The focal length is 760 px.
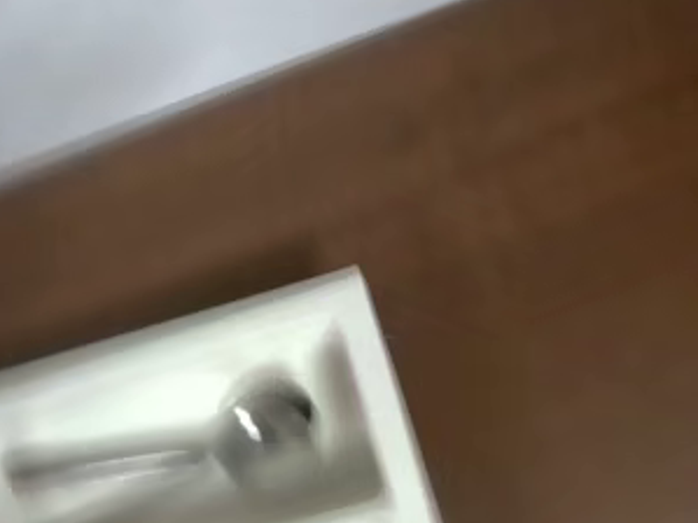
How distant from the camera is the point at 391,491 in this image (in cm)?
35.8

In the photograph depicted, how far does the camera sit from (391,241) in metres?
0.443

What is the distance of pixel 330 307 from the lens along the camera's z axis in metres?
0.387

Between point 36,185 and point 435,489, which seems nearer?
point 435,489

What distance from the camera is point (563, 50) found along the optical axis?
455mm

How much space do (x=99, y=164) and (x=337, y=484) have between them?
25.1 centimetres

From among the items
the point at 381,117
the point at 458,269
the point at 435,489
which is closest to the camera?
the point at 435,489

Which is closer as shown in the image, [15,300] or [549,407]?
[549,407]

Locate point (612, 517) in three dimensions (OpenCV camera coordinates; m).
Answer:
(0.138, 0.134, 0.383)

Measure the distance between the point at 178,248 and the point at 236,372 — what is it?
0.295ft

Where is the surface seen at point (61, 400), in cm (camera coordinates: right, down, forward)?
(-15.3, 7.4, 40.6)

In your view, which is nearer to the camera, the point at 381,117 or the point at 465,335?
the point at 465,335

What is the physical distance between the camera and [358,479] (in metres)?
0.388

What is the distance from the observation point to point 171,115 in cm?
48.7

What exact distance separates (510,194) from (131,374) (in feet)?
0.761

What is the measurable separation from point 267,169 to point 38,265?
0.154m

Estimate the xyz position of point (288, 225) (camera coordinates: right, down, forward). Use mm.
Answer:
(-35, -21, 456)

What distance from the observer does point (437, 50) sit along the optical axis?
0.468 metres

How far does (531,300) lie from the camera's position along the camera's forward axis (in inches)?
16.55

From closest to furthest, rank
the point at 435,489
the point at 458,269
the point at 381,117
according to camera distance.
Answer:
the point at 435,489 < the point at 458,269 < the point at 381,117

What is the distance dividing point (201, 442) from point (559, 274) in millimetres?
222

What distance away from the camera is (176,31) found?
41.2 cm

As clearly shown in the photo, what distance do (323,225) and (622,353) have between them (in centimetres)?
18.5
